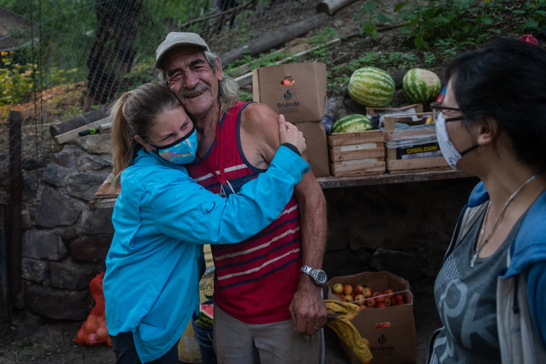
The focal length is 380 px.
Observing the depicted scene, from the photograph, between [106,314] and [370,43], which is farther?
[370,43]

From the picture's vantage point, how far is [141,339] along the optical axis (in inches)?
77.4

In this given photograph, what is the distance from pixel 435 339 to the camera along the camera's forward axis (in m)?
1.77

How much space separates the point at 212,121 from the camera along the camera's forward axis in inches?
85.7

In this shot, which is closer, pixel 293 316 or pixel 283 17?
pixel 293 316

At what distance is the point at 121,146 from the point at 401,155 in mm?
2174

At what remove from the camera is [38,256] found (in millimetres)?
4348

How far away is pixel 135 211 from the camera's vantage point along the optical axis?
74.1 inches

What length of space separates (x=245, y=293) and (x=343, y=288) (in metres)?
1.83

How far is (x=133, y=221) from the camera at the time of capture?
6.31 ft

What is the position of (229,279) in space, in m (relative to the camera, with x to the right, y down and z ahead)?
(-0.24, 0.54, 2.12)

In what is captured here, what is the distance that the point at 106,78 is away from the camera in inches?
210

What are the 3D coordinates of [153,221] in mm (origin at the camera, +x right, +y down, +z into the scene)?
(-594, 197, 1888)

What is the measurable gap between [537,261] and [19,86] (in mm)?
6044

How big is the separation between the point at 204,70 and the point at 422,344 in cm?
318

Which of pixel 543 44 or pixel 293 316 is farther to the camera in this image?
pixel 543 44

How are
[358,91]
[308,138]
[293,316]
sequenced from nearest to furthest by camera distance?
[293,316] < [308,138] < [358,91]

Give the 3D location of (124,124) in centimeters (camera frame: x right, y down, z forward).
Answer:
(-82, -32, 211)

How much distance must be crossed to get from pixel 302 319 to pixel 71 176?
351 cm

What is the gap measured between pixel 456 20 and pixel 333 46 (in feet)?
5.45

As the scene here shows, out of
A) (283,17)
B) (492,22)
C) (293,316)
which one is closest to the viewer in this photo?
(293,316)

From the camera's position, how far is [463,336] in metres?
1.34

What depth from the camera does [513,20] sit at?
16.9 feet
